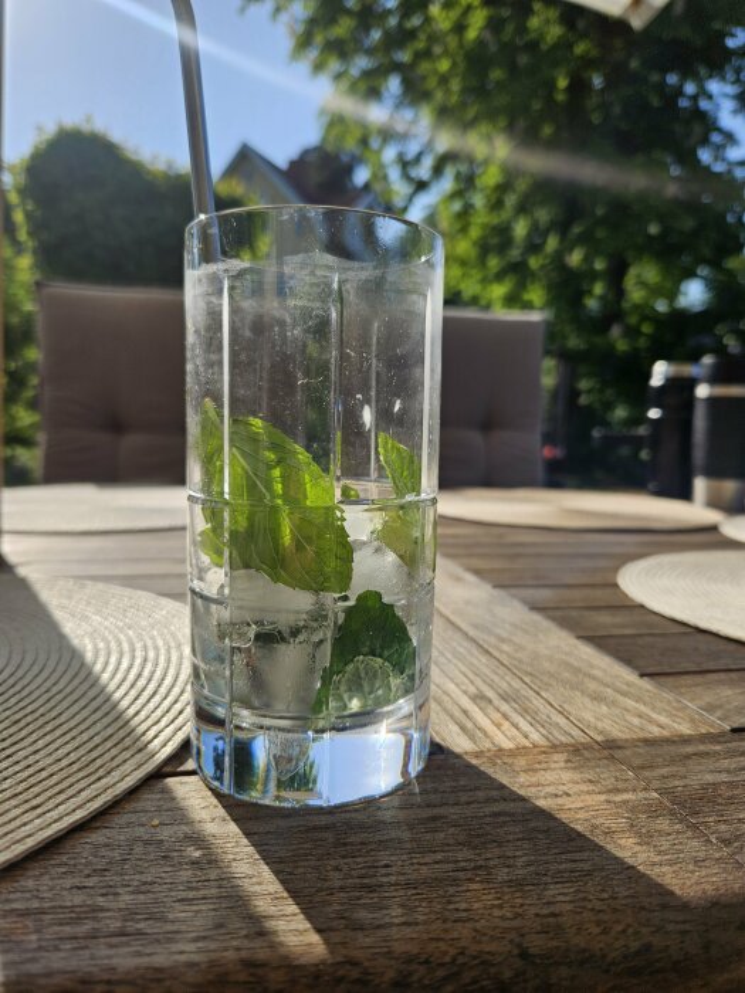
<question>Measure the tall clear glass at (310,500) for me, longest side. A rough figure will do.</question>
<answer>Around 7 inches long.</answer>
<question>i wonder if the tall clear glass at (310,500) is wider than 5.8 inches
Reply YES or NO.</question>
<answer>NO.</answer>
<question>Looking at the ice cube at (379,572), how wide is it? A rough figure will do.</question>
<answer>Something like 1 inch.</answer>
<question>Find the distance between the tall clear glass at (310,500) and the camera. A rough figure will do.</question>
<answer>I'd estimate 12 inches.</answer>
